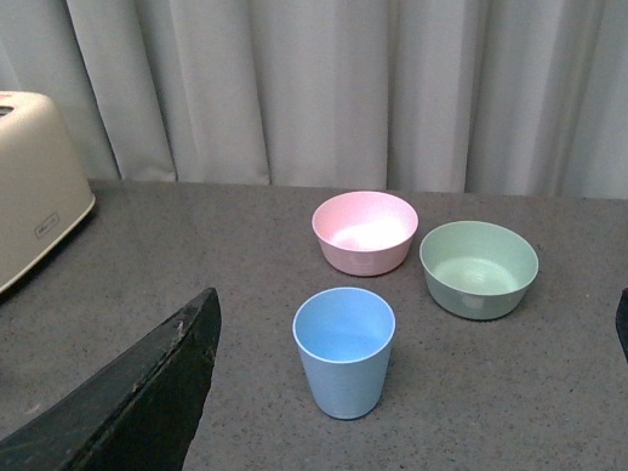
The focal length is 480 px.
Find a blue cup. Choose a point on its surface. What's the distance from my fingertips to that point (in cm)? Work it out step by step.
Where the fingertips would meet: pixel (407, 301), depth: about 10.0 cm
Blue cup: pixel (346, 325), depth: about 41.3 cm
Forward = object depth - fingertip depth = 41.3 - 10.0 = 31.3 cm
Right of the fingertips: about -2.8 cm
Down from the fingertips: about 9.1 cm
Straight-line distance = sqrt(forward^2 + right^2 + down^2) = sqrt(31.3^2 + (-2.8)^2 + 9.1^2) = 32.7 cm
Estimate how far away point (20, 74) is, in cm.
61.8
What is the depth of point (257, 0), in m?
0.590
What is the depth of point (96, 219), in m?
0.637
